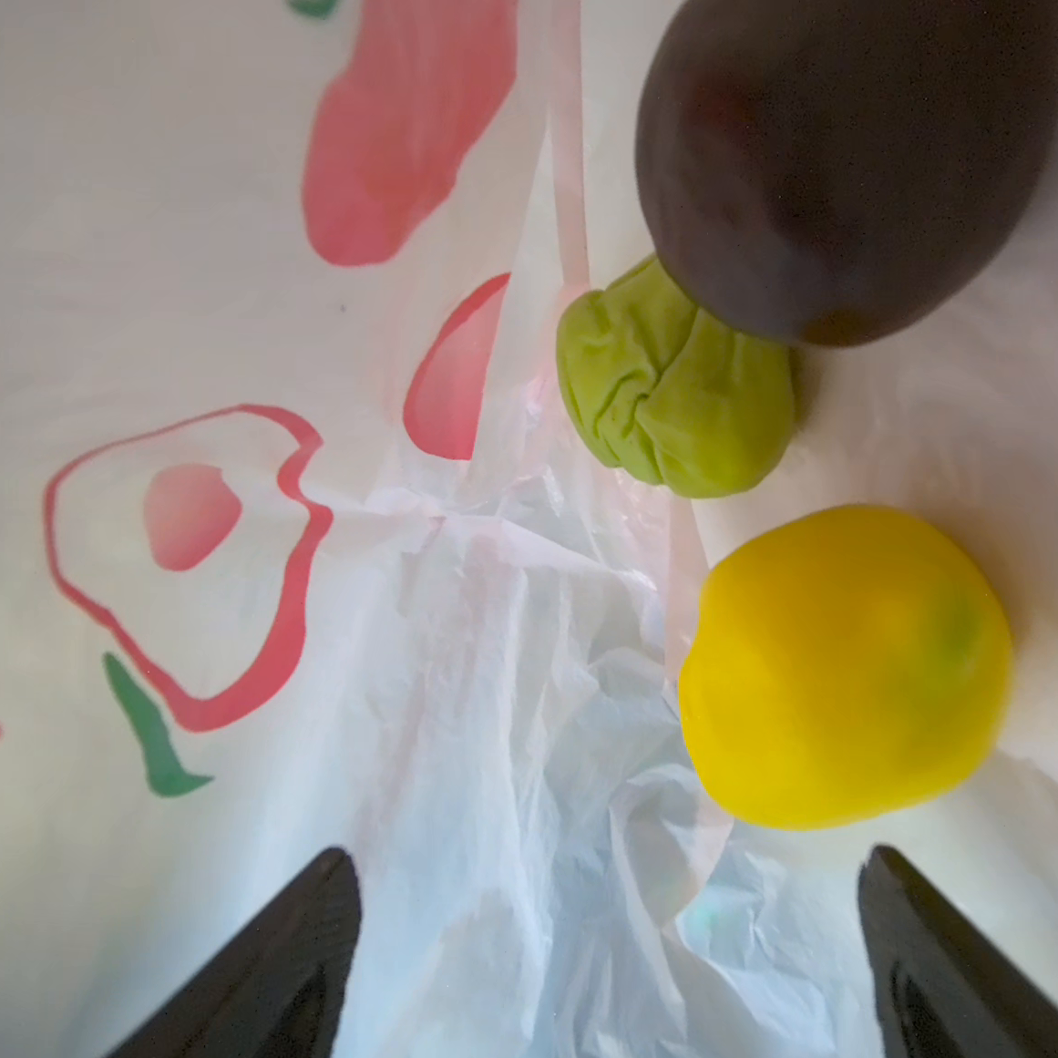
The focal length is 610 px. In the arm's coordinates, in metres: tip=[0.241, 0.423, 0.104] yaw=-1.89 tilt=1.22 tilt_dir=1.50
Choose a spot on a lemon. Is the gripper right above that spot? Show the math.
Lemon: at (844, 666)
Going straight down, the gripper lands at: (905, 750)
Offset right in the picture ≈ -0.014 m
Offset up in the picture ≈ 0.009 m
Picture right, in the arm's axes = (cos(yaw), sin(yaw)) = (cos(-1.89), sin(-1.89)) = (-0.314, -0.949)
Picture up, in the arm's axes = (-sin(yaw), cos(yaw)) = (0.949, -0.314)
Move = offset right × picture right + offset up × picture up = -0.014 × (-0.314, -0.949) + 0.009 × (0.949, -0.314) = (0.013, 0.010) m
Target = tip + move = (0.241, 0.423) + (0.013, 0.010) = (0.254, 0.433) m
Distance to move = √(0.013² + 0.010²) = 0.016 m
Lined up (within 0.02 m)? 0.016 < 0.02, so yes
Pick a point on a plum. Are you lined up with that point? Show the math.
Plum: at (848, 159)
Going straight down, the gripper lands at: (905, 750)
Offset right in the picture ≈ -0.037 m
Offset up in the picture ≈ 0.083 m
Picture right, in the arm's axes = (cos(yaw), sin(yaw)) = (cos(-1.89), sin(-1.89)) = (-0.314, -0.949)
Picture up, in the arm's axes = (-sin(yaw), cos(yaw)) = (0.949, -0.314)
Move = offset right × picture right + offset up × picture up = -0.037 × (-0.314, -0.949) + 0.083 × (0.949, -0.314) = (0.090, 0.009) m
Target = tip + move = (0.241, 0.423) + (0.090, 0.009) = (0.331, 0.432) m
Distance to move = √(0.090² + 0.009²) = 0.090 m
Lined up (within 0.02 m)? 0.090 ≥ 0.02, so no
